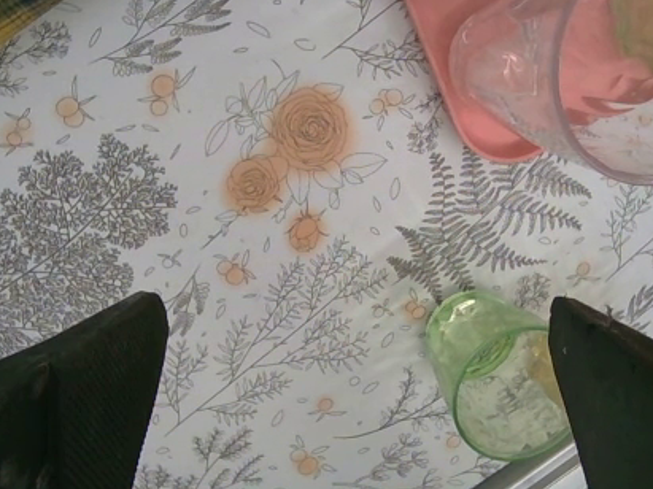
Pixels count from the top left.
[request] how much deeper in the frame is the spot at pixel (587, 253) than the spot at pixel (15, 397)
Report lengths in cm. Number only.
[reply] 28.7
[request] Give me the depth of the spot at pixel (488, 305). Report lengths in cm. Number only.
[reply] 33.9
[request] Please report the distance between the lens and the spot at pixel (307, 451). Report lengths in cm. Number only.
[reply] 38.5
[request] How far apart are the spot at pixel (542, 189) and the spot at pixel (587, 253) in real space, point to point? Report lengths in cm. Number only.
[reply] 5.2
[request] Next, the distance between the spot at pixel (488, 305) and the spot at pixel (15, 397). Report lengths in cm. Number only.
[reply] 28.5
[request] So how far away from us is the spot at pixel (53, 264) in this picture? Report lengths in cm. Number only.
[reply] 33.2
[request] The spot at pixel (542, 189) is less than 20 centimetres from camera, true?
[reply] no
